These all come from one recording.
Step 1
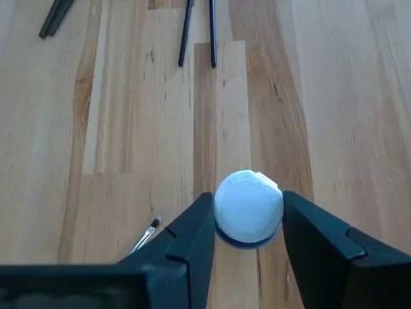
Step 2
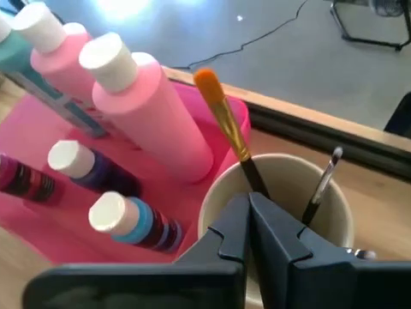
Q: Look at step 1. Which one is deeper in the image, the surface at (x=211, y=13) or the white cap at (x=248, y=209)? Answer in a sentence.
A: The surface at (x=211, y=13) lies farther out.
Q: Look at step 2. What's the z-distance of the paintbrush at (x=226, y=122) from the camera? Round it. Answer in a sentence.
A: It's roughly 6 inches from the lens.
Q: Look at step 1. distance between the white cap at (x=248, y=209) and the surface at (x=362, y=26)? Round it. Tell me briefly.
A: About 9 inches apart.
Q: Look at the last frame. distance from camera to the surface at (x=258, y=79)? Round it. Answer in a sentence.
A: It's roughly 55 inches from the lens.
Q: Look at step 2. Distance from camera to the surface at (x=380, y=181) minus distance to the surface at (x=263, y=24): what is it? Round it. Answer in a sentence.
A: Depth difference is -51 inches.
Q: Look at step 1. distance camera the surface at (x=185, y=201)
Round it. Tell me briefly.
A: 8 inches.
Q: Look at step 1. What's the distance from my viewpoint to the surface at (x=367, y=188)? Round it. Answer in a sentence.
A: I'd estimate 8 inches.
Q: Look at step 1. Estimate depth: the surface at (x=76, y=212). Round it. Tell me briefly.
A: 8 inches, roughly.
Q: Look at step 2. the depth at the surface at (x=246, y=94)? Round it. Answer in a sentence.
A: That's 12 inches.
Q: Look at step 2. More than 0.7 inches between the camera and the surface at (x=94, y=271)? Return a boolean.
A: True
